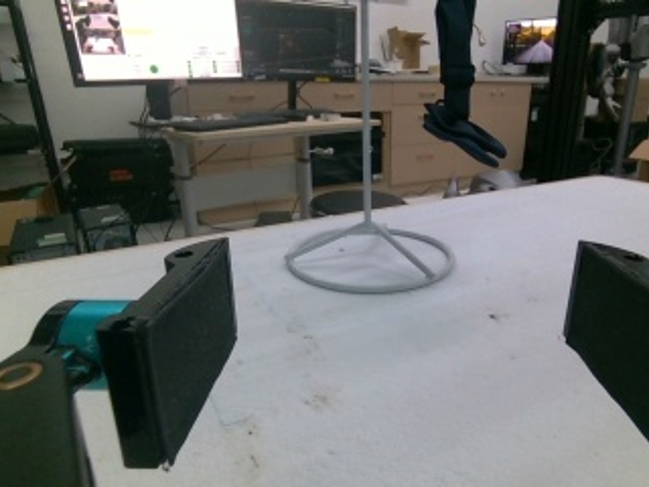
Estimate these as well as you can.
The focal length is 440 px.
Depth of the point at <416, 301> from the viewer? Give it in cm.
From the viewpoint of this photo, the point at <416, 301> is 29.5 cm away.
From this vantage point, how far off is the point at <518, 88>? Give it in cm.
From the lens, the point at <518, 88> is about 266.8 cm away.
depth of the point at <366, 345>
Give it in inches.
The camera is separated from the point at <366, 345> by 9.4 in.
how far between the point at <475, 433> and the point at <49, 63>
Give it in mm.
Measured in 3D, the distance from the point at <475, 433> to the point at <49, 63> is 2980 mm.
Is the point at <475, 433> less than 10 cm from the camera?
No.
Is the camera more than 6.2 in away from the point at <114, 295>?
Yes.
